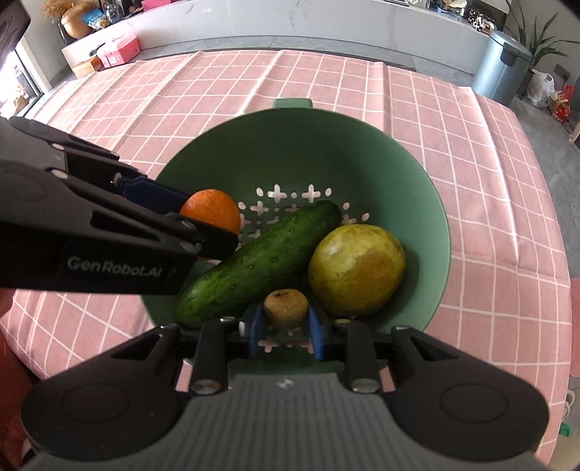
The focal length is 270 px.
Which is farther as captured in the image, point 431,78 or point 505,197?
point 431,78

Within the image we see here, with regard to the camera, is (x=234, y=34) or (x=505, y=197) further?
(x=234, y=34)

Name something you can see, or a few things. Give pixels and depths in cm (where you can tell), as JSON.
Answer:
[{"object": "cucumber", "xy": [261, 263], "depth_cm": 16.7}, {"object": "small brown fruit", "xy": [285, 308], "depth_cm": 13.9}, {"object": "green colander", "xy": [301, 145], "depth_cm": 21.4}, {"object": "yellow-green round fruit", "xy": [357, 268], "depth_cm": 15.6}, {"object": "grey bin", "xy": [502, 63]}]

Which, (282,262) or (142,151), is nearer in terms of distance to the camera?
(282,262)

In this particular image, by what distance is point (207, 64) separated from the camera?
390 mm

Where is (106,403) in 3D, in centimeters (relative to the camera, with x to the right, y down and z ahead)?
(-3.9, 3.4, 4.1)

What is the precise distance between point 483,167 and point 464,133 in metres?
0.063

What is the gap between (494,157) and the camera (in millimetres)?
268

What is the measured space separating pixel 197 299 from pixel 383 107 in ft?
1.040

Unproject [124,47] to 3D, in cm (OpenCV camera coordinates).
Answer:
(-112.9, -137.1, 125.4)

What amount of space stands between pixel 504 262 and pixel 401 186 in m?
0.152

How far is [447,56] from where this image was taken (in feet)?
3.476

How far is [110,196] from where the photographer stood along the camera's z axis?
0.086 meters

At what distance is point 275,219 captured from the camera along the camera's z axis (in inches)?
9.57

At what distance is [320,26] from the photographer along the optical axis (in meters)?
1.153

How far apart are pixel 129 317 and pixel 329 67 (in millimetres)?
429

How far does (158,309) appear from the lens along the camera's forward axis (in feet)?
0.464

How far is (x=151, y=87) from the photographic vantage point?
0.375 metres
